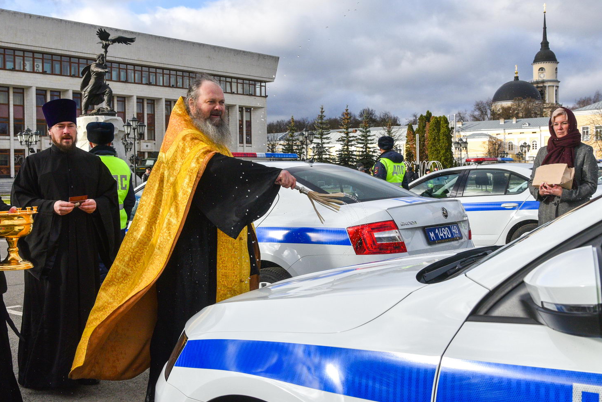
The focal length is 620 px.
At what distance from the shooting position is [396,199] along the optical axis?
4.90 meters

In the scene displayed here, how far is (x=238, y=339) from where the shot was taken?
2.05m

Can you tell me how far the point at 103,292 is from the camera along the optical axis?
137 inches

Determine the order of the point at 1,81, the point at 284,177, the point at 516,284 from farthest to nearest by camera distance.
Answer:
the point at 1,81, the point at 284,177, the point at 516,284

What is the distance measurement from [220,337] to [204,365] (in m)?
0.11

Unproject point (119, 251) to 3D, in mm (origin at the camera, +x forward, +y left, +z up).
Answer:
(3546, 1057, -292)

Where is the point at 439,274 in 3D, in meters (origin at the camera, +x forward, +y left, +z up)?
(2.04, -0.45, -0.24)

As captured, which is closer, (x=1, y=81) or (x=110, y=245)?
(x=110, y=245)

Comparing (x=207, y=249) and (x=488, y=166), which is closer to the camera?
(x=207, y=249)

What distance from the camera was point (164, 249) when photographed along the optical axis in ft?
11.1

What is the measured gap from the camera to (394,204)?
15.5 ft

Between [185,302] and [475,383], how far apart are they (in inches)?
89.5

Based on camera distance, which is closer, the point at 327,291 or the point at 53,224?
the point at 327,291

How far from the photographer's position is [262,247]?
192 inches

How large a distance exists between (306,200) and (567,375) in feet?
11.7

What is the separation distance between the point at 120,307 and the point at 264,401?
1.64 meters

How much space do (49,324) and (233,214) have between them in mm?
1778

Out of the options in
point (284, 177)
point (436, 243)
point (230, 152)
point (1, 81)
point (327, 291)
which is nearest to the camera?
point (327, 291)

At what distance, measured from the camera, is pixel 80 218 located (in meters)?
4.23

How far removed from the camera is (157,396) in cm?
238

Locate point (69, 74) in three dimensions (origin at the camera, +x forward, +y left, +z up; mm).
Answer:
(61139, 23358, 12724)

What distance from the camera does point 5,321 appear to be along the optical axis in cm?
356

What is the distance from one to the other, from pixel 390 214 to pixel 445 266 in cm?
233
